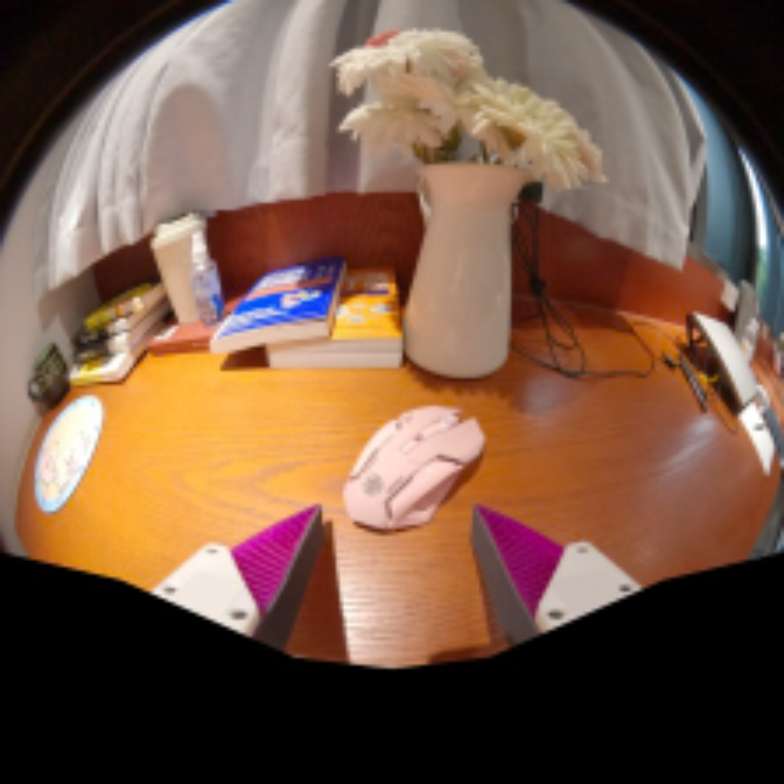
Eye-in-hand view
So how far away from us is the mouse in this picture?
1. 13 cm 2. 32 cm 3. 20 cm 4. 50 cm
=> 3.
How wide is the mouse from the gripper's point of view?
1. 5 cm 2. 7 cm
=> 2.
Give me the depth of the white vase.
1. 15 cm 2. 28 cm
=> 2.
